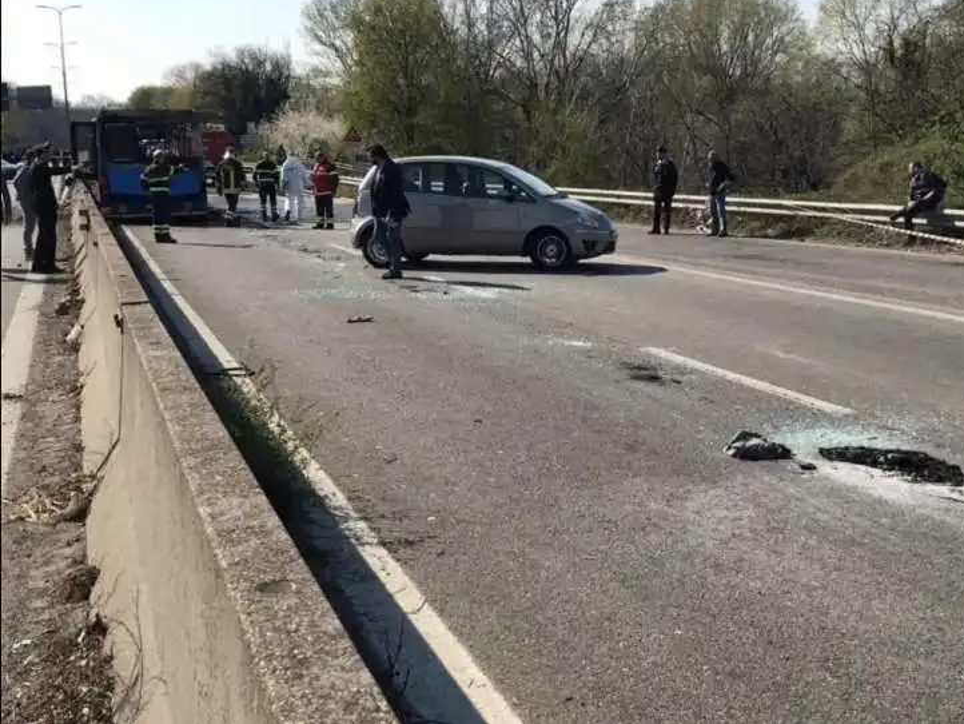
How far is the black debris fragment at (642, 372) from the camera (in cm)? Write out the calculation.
Opposite edges: (621, 369), (662, 374)
Physical size ≈ 31.9 cm
Size in pixels = sqrt((662 - 621)^2 + (374 - 369)^2) = 41 px
Focal length ≈ 1120 px
Depth = focal length * physical size / size in pixels = 1120 * 31.9 / 41 = 871.4 cm
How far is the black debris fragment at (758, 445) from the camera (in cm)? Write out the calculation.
Opposite edges: (727, 443), (793, 456)
Physical size ≈ 38.2 cm
Size in pixels = sqrt((793 - 727)^2 + (456 - 443)^2) = 67 px
Depth = focal length * physical size / size in pixels = 1120 * 38.2 / 67 = 638.6 cm
